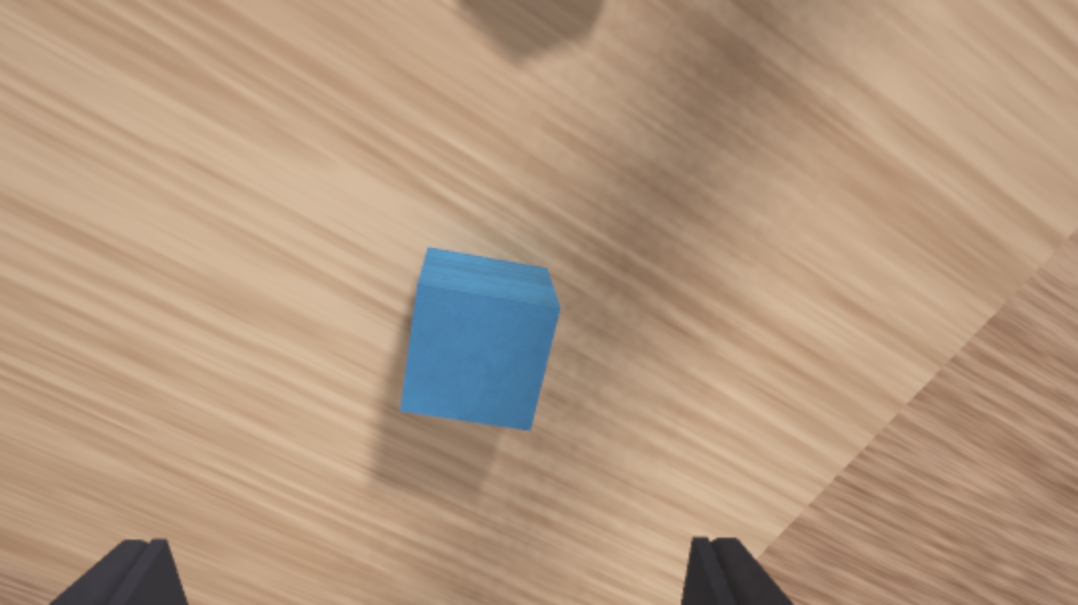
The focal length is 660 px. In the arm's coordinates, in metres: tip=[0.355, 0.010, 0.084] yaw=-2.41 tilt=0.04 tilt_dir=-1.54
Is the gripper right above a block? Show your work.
Block: at (479, 340)
Where the gripper would land: (455, 314)
Error right in the image: about 0.007 m
Error up in the image: about -0.007 m
Image right, in the arm's axes = (cos(yaw), sin(yaw)) = (cos(-2.41), sin(-2.41)) = (-0.744, -0.668)
Image up, in the arm's axes = (-sin(yaw), cos(yaw)) = (0.668, -0.744)
Move = error right * image right + error up * image up = 0.007 * (-0.744, -0.668) + (-0.007) * (0.668, -0.744) = (-0.010, 0.001) m
New position = tip + move = (0.355, 0.010) + (-0.010, 0.001) = (0.345, 0.011) m
Distance to move = sqrt((-0.010)^2 + 0.001^2) = 0.010 m
Lined up (within 0.02 m)? 0.010 < 0.02, so yes
